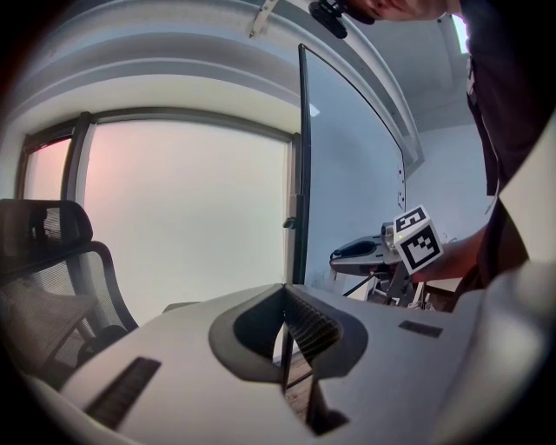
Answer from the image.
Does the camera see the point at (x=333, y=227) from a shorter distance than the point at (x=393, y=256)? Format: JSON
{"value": false}
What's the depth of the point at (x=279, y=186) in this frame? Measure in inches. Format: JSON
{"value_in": 41.6}
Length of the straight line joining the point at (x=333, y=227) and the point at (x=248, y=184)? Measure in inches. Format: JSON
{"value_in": 29.6}
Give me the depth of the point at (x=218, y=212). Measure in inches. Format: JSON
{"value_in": 32.7}
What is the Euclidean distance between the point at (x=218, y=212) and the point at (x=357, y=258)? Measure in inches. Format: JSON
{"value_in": 33.0}
